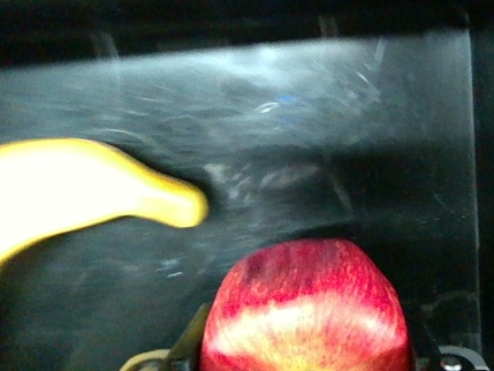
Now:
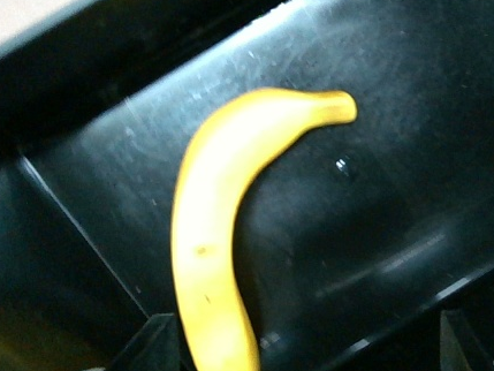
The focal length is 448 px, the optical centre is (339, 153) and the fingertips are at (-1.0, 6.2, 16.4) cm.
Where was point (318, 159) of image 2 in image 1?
[139, 248]
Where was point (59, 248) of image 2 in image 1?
out of view
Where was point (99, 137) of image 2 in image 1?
out of view
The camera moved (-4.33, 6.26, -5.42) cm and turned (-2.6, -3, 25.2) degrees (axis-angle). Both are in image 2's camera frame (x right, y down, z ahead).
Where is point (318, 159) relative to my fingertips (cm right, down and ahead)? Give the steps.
Same point in image 1: (139, 248)
Lens distortion: small
With the camera's turn undone = (139, 248) rotated by (2.6, 3, -25.2) degrees = (221, 295)
Shift in y = 295 − 159 = 136 px
Pixels from centre = 295 − 153 = 142 px
Depth = (focal length × move down − pixels from centre × move ahead) / shift = (448 × 6.26 − 142 × (-5.42)) / 136 = (2804.48 − (-769.64)) / 136 = 3574.12 / 136 = 26.3 cm
Right of the camera = (x − centre x) × depth / focal length = (318 − 339) × 26.3 / 448 = -1.2 cm
Down from the camera = (y − centre y) × depth / focal length = (159 − 153) × 26.3 / 448 = 0.4 cm
From the fingertips = (right, down, depth) − fingertips = (-1.2, 0.4, 26.3) − (-1.0, 6.2, 16.4) = (-0.2, -5.8, 9.9) cm
Would the fingertips close on that exact spot? no
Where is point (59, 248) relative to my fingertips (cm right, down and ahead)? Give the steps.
Same point in image 1: out of view, so can't triangulate
Depth ≈ 23.6 cm
Right of the camera ≈ -15.0 cm
Down from the camera ≈ 5.0 cm
From the fingertips = (right, down, depth) − fingertips = (-15.0, 5.0, 23.6) − (-1.0, 6.2, 16.4) = (-14.0, -1.2, 7.2) cm
Would the fingertips close on that exact spot? no
